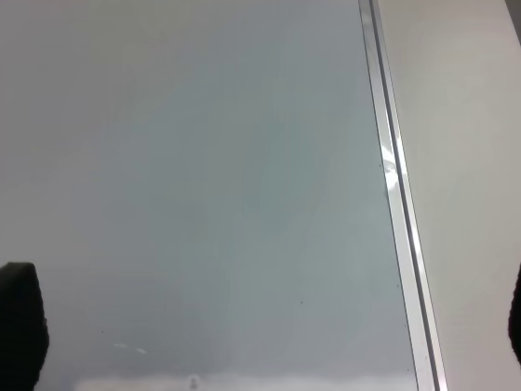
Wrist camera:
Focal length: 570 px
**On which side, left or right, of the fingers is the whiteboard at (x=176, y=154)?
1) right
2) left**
2) left

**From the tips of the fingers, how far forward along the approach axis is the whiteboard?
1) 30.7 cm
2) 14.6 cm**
1) 30.7 cm

